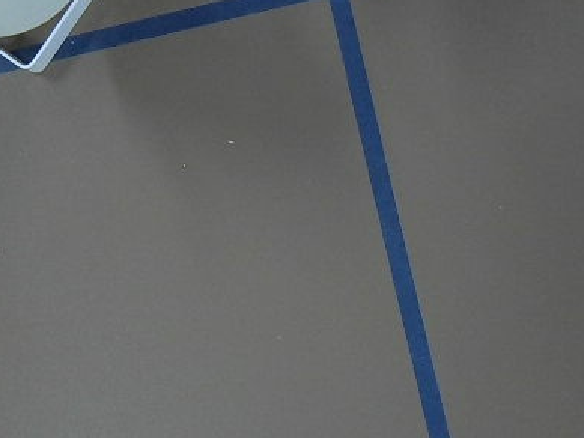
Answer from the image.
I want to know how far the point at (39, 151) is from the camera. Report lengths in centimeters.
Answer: 34.8 centimeters.
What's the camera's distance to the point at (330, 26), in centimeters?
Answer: 34.2 centimeters.
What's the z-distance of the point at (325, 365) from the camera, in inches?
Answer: 13.9 inches.
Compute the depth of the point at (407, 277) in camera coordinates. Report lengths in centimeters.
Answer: 35.0 centimeters.
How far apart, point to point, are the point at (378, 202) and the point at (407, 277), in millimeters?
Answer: 40 millimeters.
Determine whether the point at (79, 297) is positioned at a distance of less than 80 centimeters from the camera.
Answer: Yes.
